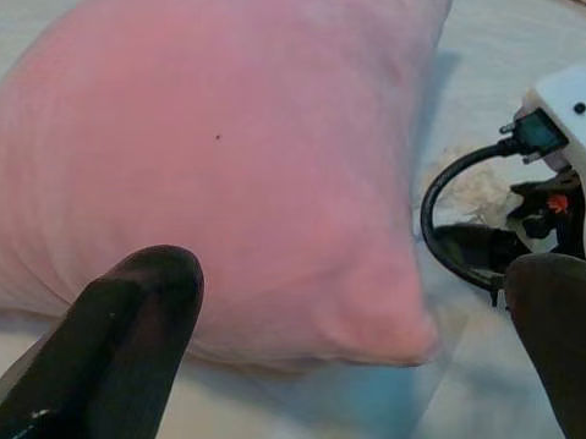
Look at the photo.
> What's the z-distance of the spot at (x=218, y=395) from the camera?
254 mm
> Nearer to camera: the spot at (x=234, y=83), or the spot at (x=215, y=416)?
the spot at (x=234, y=83)
> Estimate the true distance between the spot at (x=36, y=171) and the spot at (x=158, y=21).
88 mm
> Work out how far the spot at (x=235, y=176) is from the camera's viewpoint.
196 mm
> Less than 300 mm from the camera: is that where the spot at (x=162, y=92) is?
yep
